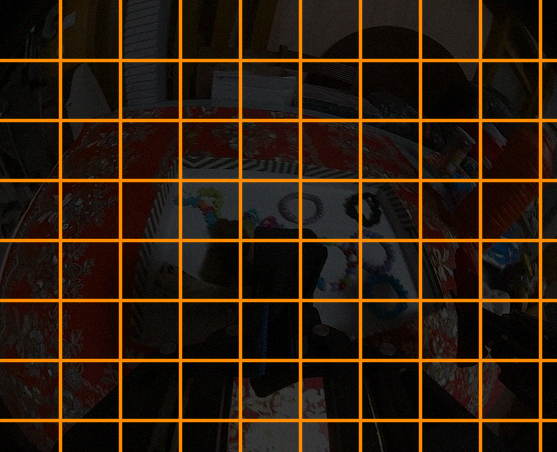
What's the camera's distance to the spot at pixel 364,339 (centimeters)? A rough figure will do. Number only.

19

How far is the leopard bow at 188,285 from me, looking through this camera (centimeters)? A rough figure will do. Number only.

16

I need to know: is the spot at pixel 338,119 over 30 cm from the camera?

yep

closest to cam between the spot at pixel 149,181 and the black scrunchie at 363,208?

spot at pixel 149,181

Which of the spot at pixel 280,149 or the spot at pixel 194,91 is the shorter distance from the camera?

spot at pixel 280,149

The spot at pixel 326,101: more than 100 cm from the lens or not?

nope

